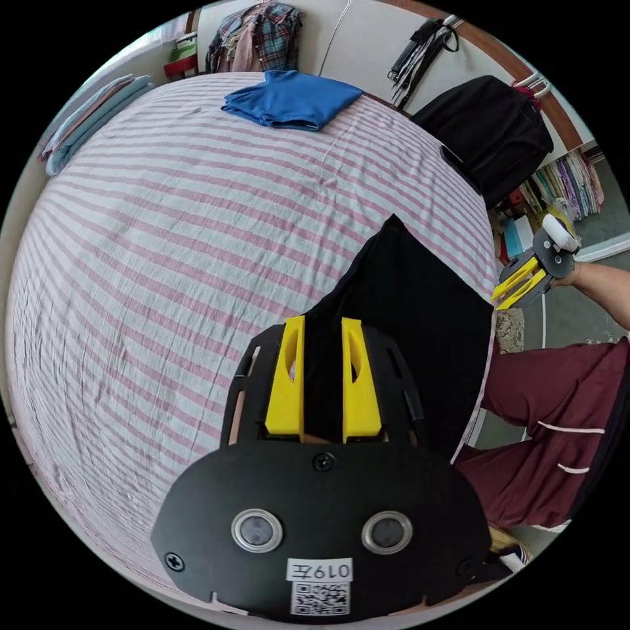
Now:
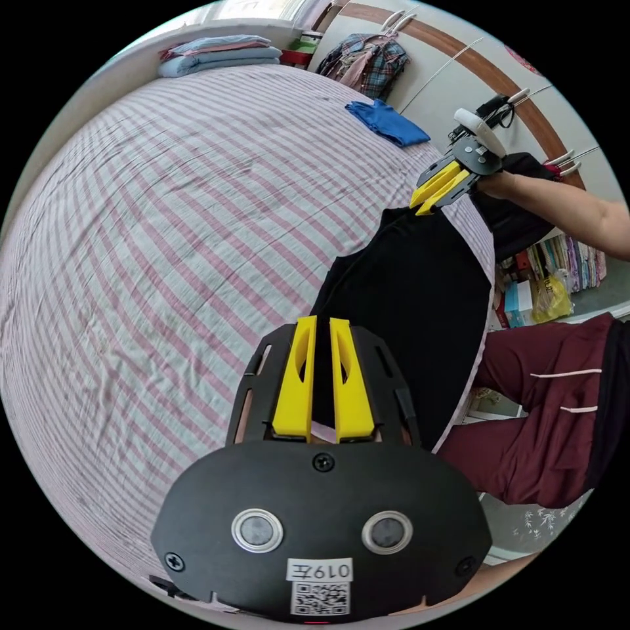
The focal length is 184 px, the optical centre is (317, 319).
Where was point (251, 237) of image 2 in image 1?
[175, 445]
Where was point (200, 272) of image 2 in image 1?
[166, 476]
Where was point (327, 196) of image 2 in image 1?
[213, 350]
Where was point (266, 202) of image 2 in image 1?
[161, 398]
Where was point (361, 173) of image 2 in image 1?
[251, 252]
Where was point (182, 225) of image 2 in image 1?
[127, 440]
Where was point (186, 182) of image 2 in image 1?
[99, 390]
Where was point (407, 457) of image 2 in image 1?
on the gripper
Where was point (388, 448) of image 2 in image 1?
on the gripper
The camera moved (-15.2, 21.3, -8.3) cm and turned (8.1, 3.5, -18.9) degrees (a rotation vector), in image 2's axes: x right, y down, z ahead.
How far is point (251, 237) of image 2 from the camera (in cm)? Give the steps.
Same point in image 1: (175, 445)
Lens distortion: too large to triangulate
Estimated depth: about 20.8 cm
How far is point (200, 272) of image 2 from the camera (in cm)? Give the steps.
Same point in image 1: (166, 476)
Lens distortion: too large to triangulate
Estimated depth: about 18.5 cm
